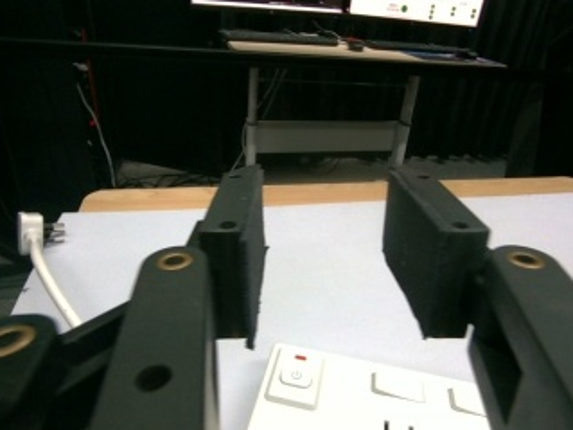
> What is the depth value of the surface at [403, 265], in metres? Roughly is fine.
The depth is 0.10 metres.
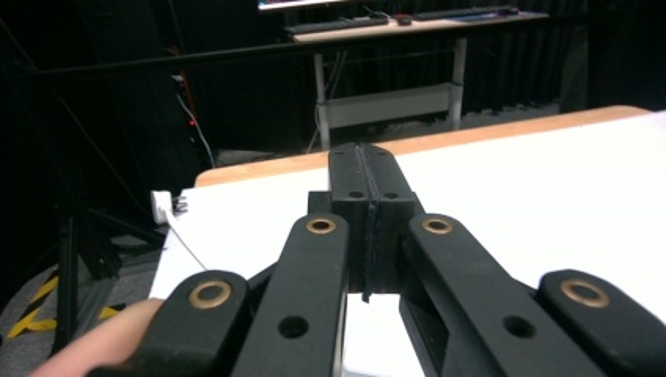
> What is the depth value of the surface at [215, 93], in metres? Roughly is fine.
The depth is 1.96 metres.
